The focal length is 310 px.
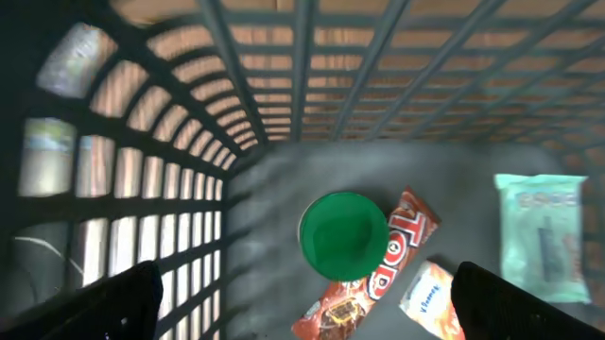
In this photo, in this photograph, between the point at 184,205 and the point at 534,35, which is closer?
the point at 534,35

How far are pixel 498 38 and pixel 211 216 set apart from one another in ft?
0.752

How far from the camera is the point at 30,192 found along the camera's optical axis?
9.2cm

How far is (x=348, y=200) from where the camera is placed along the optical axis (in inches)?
8.73

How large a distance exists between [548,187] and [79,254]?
36.8 cm

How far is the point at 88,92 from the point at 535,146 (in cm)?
37.5

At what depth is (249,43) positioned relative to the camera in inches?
5.32

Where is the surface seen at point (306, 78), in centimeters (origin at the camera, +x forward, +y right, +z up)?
(17.0, 0.1, 5.1)

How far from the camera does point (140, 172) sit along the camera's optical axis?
0.152 metres

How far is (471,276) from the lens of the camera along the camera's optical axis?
84 mm

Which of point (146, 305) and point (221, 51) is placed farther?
point (221, 51)

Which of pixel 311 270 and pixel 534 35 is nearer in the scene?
pixel 534 35

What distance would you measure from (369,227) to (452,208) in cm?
13.7

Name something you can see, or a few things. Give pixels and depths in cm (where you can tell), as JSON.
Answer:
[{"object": "red snack bar", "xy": [384, 269]}, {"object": "green-capped bottle", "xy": [344, 234], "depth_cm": 21.9}, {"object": "orange-and-white packet", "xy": [430, 297], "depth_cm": 27.2}, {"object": "teal packet", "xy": [539, 235], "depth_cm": 28.7}]

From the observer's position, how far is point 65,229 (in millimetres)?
106

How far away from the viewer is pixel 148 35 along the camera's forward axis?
11.2cm

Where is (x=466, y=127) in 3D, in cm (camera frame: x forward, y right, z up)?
(26.4, 14.0, 3.8)

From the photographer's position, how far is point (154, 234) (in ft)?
0.550
